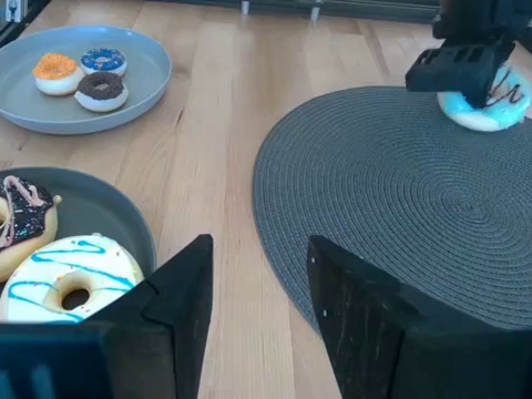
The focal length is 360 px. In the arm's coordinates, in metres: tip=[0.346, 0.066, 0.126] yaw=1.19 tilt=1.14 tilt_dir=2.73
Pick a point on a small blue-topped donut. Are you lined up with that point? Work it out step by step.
Small blue-topped donut: at (502, 114)
Going straight down, the gripper lands at: (226, 395)
Gap right in the picture: about 0.278 m
Gap up in the picture: about 0.249 m
Picture right, in the arm's axes = (cos(yaw), sin(yaw)) = (cos(1.19), sin(1.19)) = (0.372, 0.928)
Picture up, in the arm's axes = (-sin(yaw), cos(yaw)) = (-0.928, 0.372)
Move = gap right * picture right + gap up * picture up = 0.278 * (0.372, 0.928) + 0.249 * (-0.928, 0.372) = (-0.128, 0.351) m
Target = tip + move = (0.346, 0.066) + (-0.128, 0.351) = (0.218, 0.417) m
Distance to move = sqrt((-0.128)^2 + 0.351^2) = 0.374 m
Lined up (within 0.02 m)? 0.374 >= 0.02, so no
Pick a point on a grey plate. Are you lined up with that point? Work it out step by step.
Grey plate: at (47, 114)
Going straight down, the gripper lands at: (226, 395)
Gap right in the picture: about -0.174 m
Gap up in the picture: about 0.242 m
Picture right, in the arm's axes = (cos(yaw), sin(yaw)) = (cos(1.19), sin(1.19)) = (0.372, 0.928)
Picture up, in the arm's axes = (-sin(yaw), cos(yaw)) = (-0.928, 0.372)
Move = gap right * picture right + gap up * picture up = -0.174 * (0.372, 0.928) + 0.242 * (-0.928, 0.372) = (-0.289, -0.071) m
Target = tip + move = (0.346, 0.066) + (-0.289, -0.071) = (0.057, -0.005) m
Distance to move = sqrt((-0.289)^2 + (-0.071)^2) = 0.298 m
Lined up (within 0.02 m)? 0.298 >= 0.02, so no
